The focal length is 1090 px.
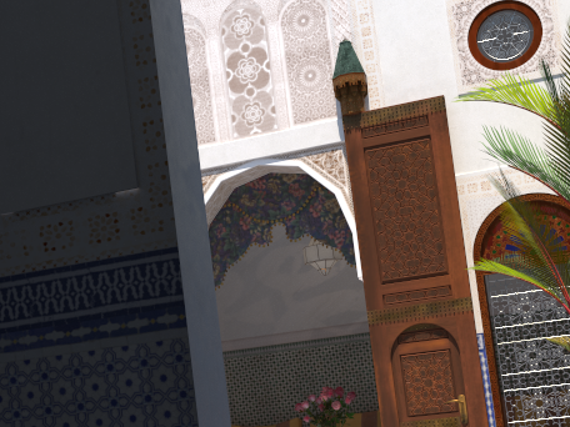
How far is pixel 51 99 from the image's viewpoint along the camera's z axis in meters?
1.84

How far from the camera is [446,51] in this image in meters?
6.43

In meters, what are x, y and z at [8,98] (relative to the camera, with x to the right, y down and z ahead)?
(-0.47, -0.20, 1.86)

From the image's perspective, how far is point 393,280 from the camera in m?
6.26

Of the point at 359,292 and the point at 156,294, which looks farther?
the point at 359,292

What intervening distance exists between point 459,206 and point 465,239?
18cm

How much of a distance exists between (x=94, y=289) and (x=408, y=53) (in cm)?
492

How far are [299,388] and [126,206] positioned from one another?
7102 mm

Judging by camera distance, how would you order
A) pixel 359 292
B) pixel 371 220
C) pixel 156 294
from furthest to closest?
pixel 359 292, pixel 371 220, pixel 156 294

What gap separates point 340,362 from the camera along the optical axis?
8675mm

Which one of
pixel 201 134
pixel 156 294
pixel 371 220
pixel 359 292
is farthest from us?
pixel 359 292

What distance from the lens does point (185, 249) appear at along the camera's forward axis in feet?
5.32

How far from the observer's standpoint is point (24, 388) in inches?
70.4

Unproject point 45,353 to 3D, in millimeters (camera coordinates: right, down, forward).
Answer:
(-398, 233, 1785)

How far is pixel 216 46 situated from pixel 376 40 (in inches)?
38.1

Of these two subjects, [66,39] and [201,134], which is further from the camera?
[201,134]

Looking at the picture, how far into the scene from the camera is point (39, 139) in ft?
6.01

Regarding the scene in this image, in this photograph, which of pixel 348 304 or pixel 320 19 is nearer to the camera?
pixel 320 19

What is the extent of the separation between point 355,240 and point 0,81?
4643mm

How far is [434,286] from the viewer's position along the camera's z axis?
619 cm

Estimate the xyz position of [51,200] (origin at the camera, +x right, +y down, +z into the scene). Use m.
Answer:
(-0.39, -0.02, 1.81)

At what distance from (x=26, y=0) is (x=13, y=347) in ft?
1.94

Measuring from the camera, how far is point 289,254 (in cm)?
890
